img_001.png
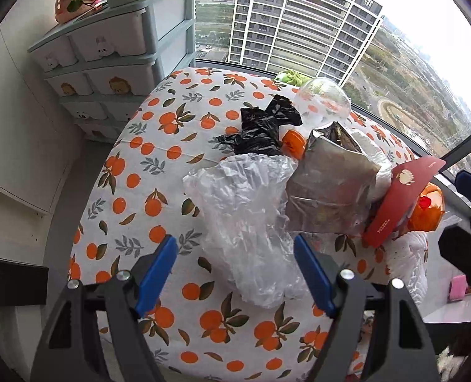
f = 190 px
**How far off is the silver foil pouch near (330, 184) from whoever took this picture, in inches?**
7.1 inches.

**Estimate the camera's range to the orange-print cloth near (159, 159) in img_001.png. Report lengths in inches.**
9.3 inches.

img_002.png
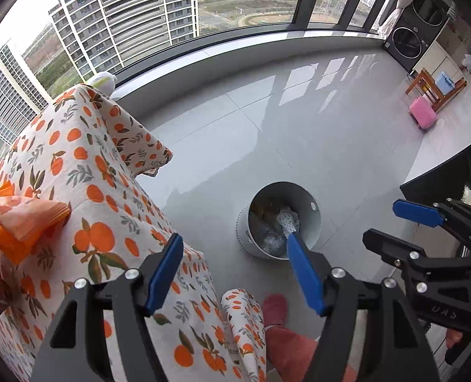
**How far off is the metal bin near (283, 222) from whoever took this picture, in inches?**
25.6 inches.

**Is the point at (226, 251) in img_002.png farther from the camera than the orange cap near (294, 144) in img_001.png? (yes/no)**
Yes.

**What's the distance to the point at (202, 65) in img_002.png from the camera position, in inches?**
34.2 inches.

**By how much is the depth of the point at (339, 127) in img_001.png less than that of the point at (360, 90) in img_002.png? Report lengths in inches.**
38.5 inches.

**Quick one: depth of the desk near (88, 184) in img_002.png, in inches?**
5.5 inches.

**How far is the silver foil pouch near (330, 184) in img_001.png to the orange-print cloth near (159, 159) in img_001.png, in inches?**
8.3 inches.

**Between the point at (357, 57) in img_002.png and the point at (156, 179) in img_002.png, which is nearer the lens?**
The point at (156, 179) in img_002.png.

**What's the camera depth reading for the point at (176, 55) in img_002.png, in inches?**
32.4 inches.

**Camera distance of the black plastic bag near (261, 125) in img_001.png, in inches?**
8.7 inches.

